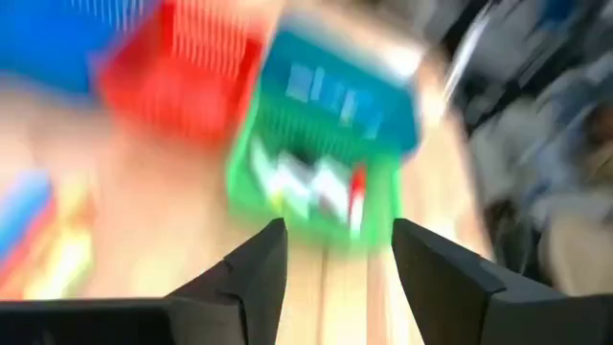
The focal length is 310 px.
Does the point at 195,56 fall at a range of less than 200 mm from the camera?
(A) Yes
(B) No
B

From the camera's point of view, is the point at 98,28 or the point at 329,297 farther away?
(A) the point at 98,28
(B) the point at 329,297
A

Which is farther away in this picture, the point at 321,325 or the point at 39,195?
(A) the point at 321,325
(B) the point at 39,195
A

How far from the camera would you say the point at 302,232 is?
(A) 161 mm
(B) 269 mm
B

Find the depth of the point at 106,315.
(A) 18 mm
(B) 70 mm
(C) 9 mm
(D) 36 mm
D

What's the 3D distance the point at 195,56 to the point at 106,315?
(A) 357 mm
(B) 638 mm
A

